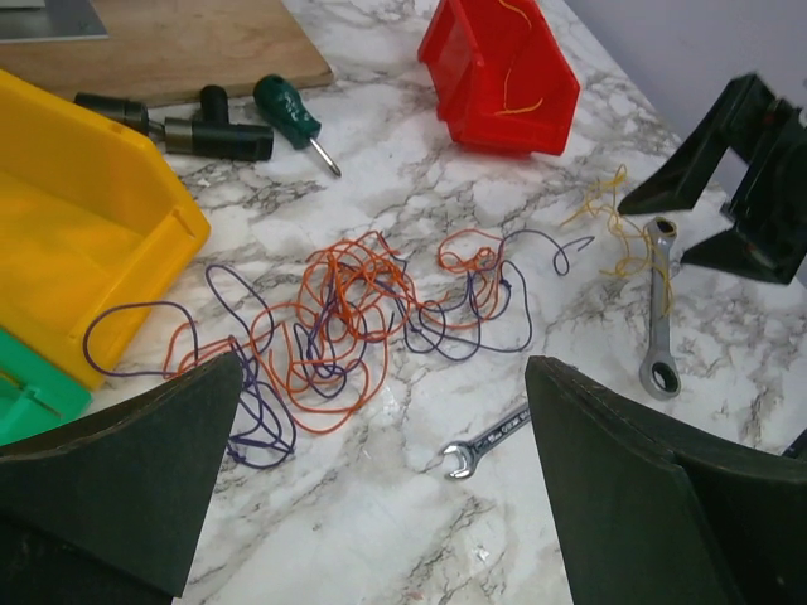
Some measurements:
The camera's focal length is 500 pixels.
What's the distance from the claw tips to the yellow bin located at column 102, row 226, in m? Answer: 0.257 meters
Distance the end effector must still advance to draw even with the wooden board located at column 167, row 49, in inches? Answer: 12.9 inches
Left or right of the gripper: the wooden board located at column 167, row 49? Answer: left
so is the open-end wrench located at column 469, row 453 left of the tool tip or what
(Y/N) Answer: N
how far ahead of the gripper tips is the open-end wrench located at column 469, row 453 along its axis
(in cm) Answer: 5.8 centimeters
